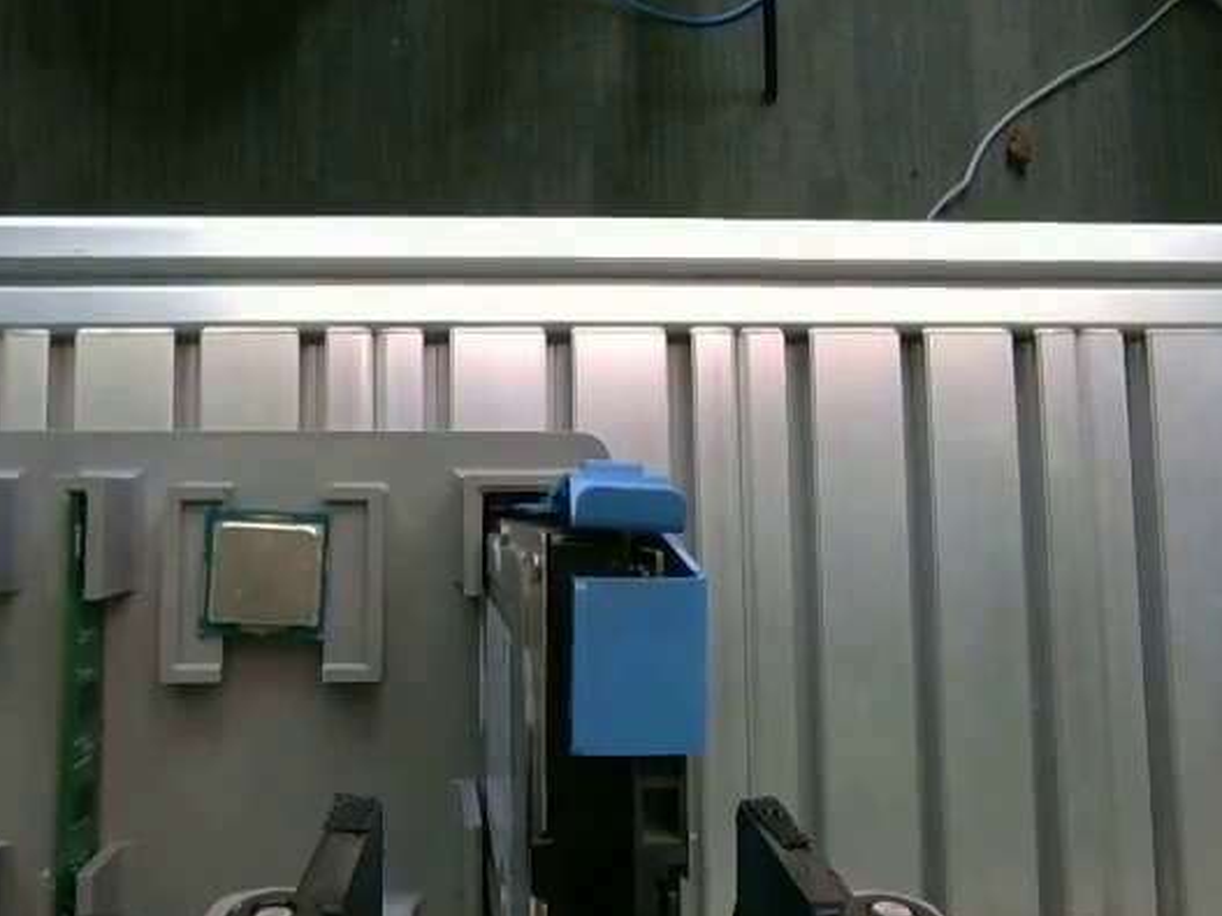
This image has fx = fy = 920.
**Question:** From this photo, how wide is the processor chip? No need to be exact.
**Answer:** 3 centimeters

**Question:** I want to know how far the processor chip is from the camera. No need to be exact.
**Answer:** 27 centimeters

